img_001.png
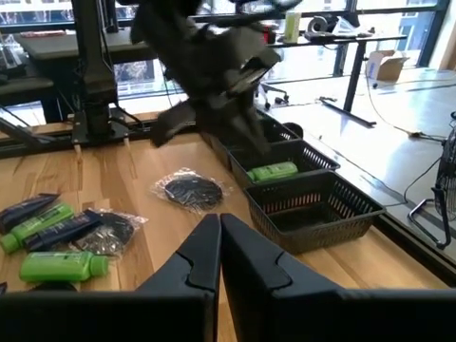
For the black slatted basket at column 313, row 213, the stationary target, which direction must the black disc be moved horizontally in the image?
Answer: Right.
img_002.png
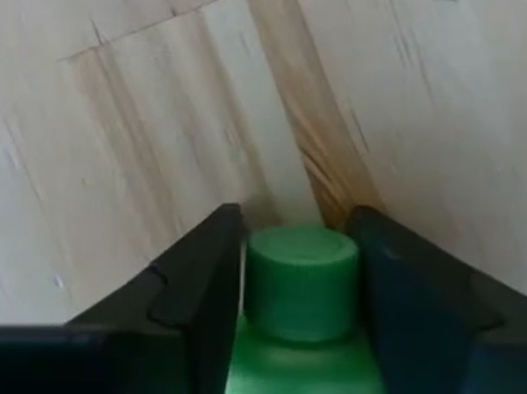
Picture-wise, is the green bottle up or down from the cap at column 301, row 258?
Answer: Down.
